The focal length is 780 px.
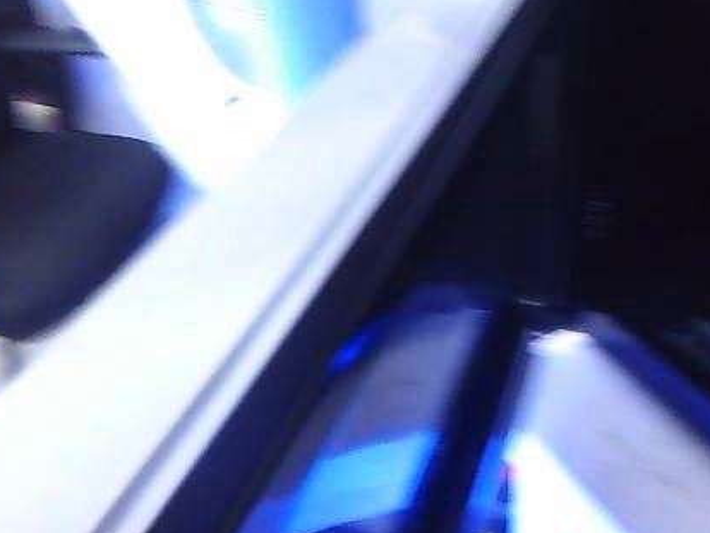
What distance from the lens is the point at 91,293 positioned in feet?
3.794

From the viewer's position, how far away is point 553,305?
0.436 meters

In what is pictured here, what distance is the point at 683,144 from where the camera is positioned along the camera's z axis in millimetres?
340

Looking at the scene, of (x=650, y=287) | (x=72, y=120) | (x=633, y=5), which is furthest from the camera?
(x=72, y=120)

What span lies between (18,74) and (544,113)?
1.223 metres

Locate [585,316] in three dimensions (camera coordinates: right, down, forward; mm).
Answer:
(133, 29, 445)

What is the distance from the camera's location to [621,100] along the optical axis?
351 mm

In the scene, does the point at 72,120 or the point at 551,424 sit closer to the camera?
the point at 551,424

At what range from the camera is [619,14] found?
325 millimetres

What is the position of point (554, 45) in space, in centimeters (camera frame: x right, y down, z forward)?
(8.8, -9.8, 33.7)

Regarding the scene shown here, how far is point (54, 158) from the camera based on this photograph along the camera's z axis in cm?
130.4

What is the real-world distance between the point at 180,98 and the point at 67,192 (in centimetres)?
42.6

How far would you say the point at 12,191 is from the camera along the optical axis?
1237 mm

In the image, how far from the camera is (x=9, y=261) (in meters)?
1.100

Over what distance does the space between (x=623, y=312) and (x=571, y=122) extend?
122mm

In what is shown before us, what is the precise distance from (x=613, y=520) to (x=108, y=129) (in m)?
1.206

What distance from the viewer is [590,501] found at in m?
0.388

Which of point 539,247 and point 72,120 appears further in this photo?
point 72,120

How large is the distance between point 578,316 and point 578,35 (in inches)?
6.74

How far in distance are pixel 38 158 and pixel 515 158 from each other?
112.7 cm

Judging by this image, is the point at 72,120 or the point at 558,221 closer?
the point at 558,221

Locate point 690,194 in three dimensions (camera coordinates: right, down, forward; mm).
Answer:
(156, -33, 354)

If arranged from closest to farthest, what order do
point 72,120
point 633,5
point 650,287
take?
point 633,5 → point 650,287 → point 72,120
